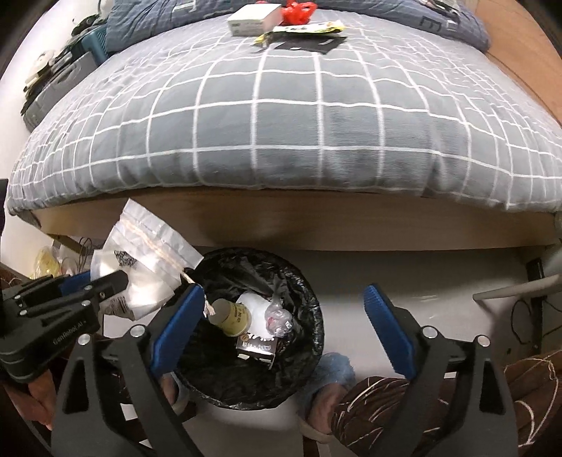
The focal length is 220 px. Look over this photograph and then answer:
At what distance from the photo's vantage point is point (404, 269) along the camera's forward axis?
576 millimetres

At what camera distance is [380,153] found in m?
0.15

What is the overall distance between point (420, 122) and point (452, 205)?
0.497ft

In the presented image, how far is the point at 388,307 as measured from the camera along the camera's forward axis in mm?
91

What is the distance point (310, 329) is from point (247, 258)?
16.0 cm

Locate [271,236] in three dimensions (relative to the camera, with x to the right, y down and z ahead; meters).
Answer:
(-0.022, 0.011, 0.323)

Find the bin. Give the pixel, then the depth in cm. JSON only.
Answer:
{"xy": [309, 302], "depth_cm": 31.9}

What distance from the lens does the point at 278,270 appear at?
1.168 ft

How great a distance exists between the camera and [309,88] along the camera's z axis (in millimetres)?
144

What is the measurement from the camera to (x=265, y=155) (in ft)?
0.50

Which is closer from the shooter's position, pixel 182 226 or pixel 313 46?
pixel 313 46

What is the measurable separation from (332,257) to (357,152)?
48.8 centimetres

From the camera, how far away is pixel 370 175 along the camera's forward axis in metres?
0.16

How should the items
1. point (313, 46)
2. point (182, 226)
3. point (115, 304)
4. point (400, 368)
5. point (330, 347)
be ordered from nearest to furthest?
point (400, 368) → point (115, 304) → point (313, 46) → point (182, 226) → point (330, 347)

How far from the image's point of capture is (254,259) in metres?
0.36

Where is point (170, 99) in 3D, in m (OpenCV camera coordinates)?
(-0.103, -0.116, 0.148)

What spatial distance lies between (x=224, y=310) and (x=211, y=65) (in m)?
0.44

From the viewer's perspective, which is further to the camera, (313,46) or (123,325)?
(123,325)

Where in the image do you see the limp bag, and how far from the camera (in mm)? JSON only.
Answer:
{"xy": [147, 253], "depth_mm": 161}
